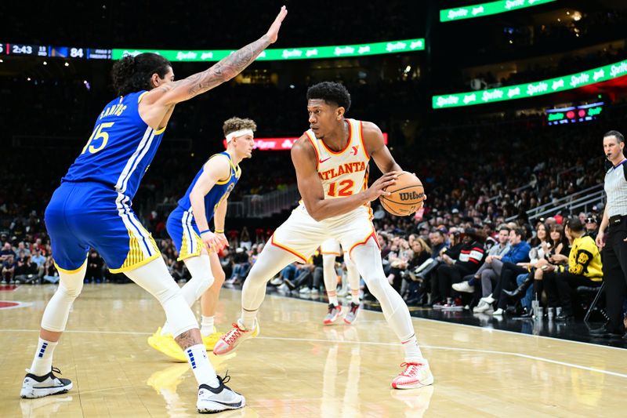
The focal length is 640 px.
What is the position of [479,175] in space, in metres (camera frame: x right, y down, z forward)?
(6.15, -1.25, 23.73)

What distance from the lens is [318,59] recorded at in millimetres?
35219

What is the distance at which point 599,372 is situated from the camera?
4512mm

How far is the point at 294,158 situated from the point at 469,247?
6459 millimetres

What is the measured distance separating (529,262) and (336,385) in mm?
6077

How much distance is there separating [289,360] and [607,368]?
2.40 m

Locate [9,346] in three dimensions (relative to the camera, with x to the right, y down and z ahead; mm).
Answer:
(-2866, 1291, 6020)

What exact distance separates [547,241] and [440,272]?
6.19 ft

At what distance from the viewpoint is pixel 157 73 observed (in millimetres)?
3883

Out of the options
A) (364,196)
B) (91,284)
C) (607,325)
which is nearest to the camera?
(364,196)

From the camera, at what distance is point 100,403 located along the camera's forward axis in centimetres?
370

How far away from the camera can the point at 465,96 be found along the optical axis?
28.4m

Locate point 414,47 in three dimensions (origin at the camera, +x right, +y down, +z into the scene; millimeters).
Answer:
(4968, -7964, 31547)

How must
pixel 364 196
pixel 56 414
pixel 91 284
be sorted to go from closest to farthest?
pixel 56 414
pixel 364 196
pixel 91 284

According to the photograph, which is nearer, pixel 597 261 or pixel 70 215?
pixel 70 215

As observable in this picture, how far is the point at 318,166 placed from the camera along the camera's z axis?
4.52 meters

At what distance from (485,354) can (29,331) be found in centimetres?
498

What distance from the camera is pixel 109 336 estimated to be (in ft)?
22.6

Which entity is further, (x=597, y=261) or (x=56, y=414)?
(x=597, y=261)

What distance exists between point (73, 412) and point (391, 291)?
2094mm

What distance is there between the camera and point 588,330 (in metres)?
7.05

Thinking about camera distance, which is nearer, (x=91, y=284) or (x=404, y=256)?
(x=404, y=256)

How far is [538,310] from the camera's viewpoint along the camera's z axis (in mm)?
8531
